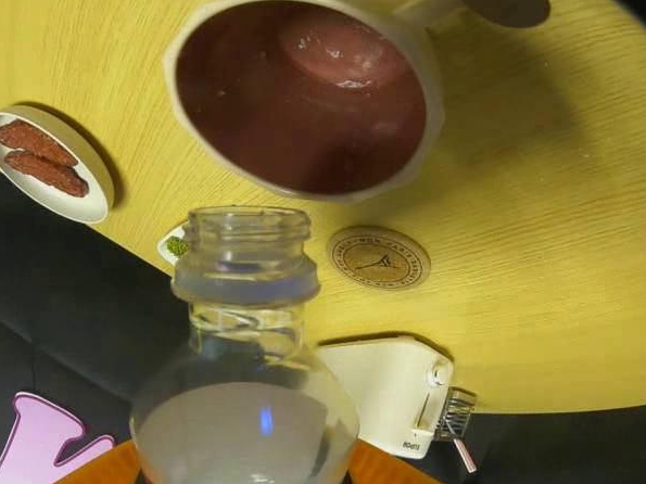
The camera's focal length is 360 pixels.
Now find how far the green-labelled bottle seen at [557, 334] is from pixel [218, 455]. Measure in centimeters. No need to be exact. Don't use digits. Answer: Green-labelled bottle not found.
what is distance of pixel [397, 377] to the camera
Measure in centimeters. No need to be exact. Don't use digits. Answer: Thirty-eight centimetres.
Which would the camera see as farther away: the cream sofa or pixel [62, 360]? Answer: No cream sofa visible.
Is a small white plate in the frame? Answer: Yes.
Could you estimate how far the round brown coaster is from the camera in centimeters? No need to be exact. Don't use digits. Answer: Thirty-four centimetres.
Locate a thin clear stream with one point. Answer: No thin clear stream visible.
